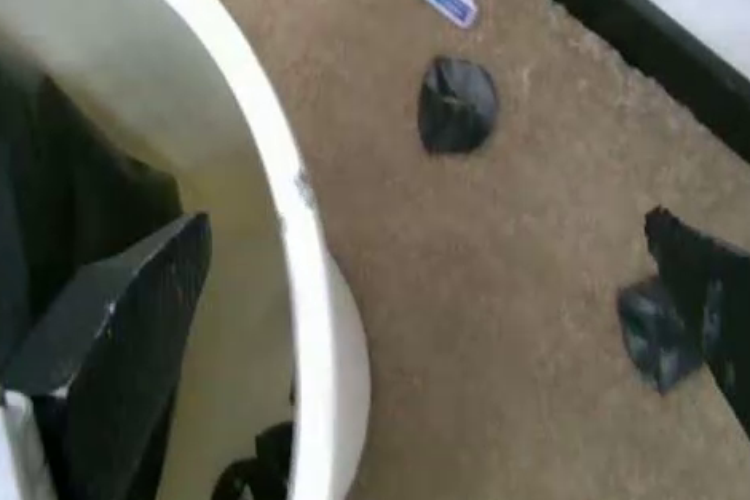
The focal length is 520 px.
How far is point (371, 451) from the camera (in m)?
0.40
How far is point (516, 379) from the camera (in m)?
0.39
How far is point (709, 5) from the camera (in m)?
0.33
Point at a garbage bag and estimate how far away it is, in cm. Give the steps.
Pixel: (458, 106)
Opposite edges: (418, 104), (497, 104)
Span in the image = 497 - 418 = 79 px
Real span ≈ 6.4 cm
Depth = focal length * real span / span in the image = 520 * 6.4 / 79 = 42.1 cm
